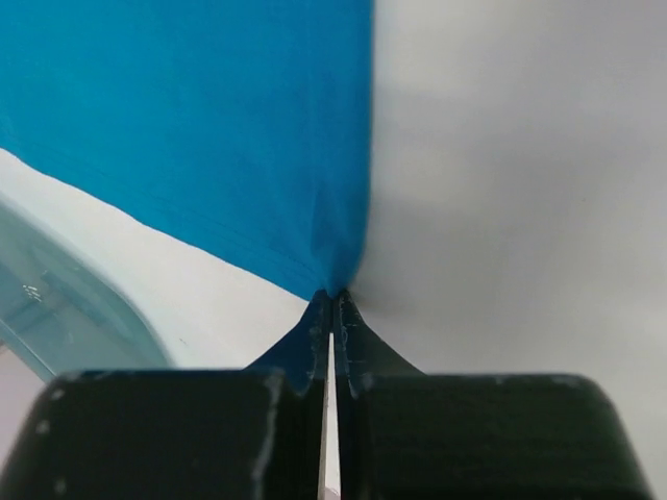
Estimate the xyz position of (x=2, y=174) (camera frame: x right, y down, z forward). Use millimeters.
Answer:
(-279, -66, 336)

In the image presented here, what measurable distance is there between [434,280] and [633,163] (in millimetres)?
60

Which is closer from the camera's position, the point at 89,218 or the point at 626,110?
the point at 626,110

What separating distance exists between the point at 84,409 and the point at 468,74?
84mm

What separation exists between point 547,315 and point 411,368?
0.049 m

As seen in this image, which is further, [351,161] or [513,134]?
[351,161]

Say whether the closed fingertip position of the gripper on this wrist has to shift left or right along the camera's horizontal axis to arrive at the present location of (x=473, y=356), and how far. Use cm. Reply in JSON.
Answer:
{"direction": "right", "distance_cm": 4.7}

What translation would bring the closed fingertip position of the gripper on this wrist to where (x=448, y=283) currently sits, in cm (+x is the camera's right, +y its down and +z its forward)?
(3.5, -0.9, -2.9)

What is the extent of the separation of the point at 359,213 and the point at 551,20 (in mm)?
69

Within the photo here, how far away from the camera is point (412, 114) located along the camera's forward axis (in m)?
0.095

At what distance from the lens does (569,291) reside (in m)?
0.099

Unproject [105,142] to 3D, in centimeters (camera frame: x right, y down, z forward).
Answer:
(-11.0, -5.3, 19.1)

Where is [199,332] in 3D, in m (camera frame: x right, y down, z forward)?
(-0.096, 0.055, 0.282)

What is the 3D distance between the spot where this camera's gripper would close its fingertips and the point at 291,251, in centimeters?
2.6

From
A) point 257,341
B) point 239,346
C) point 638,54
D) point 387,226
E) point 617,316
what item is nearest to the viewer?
point 638,54

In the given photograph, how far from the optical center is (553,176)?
85mm

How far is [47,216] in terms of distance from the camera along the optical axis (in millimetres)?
335

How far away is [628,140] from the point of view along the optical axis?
0.073m

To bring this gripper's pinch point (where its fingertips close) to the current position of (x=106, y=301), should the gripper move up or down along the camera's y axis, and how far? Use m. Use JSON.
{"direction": "down", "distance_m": 0.028}

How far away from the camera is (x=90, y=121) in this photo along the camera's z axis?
7.40 inches

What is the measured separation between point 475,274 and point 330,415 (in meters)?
0.058

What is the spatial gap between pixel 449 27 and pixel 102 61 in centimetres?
13.7

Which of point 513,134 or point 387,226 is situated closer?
point 513,134

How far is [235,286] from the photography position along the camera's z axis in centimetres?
20.7

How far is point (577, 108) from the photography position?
0.245ft

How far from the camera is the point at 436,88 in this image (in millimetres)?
88

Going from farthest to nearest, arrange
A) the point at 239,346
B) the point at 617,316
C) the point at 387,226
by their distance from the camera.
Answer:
the point at 239,346, the point at 387,226, the point at 617,316
